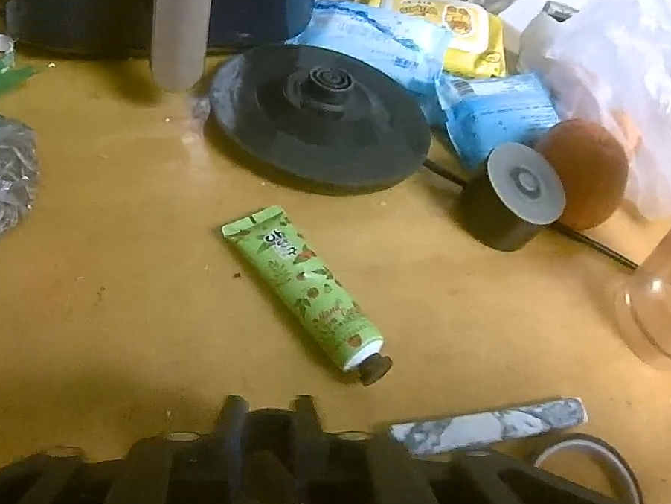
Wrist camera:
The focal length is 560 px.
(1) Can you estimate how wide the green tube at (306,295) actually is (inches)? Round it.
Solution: 1
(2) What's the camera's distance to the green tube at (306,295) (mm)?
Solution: 235
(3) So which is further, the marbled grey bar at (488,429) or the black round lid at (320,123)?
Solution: black round lid
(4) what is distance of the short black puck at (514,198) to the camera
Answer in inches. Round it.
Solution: 11
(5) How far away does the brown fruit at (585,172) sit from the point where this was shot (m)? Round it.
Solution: 0.29
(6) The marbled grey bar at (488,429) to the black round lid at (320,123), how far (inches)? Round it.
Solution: 7
